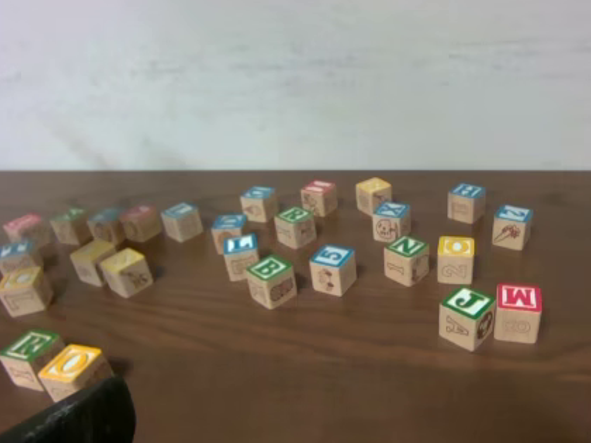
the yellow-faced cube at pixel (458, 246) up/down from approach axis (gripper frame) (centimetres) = 9 down
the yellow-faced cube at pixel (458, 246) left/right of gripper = right
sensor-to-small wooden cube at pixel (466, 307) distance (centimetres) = 32
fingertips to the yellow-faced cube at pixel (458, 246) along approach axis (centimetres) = 29
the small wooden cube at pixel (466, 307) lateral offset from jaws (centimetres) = 8 to the right
